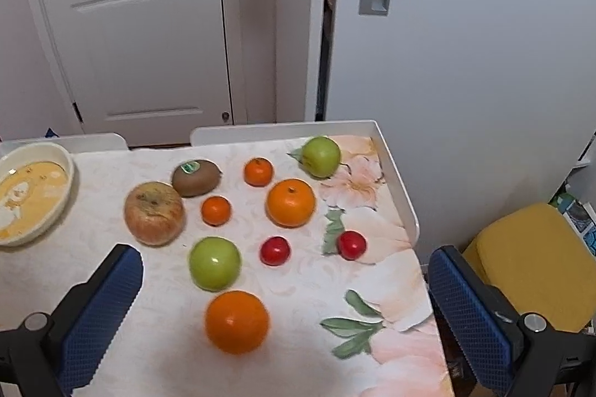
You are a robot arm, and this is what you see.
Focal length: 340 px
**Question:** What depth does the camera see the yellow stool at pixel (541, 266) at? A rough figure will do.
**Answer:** Approx. 0.64 m

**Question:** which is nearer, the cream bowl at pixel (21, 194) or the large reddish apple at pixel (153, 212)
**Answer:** The large reddish apple

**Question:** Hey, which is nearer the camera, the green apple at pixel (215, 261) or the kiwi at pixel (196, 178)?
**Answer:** The green apple

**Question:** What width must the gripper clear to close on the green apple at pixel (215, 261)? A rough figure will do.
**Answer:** Approx. 0.05 m

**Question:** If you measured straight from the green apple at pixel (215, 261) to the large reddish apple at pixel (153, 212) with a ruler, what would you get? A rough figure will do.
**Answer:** Approx. 0.09 m

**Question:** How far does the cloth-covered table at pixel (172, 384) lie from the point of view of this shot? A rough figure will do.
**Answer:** Approx. 0.25 m

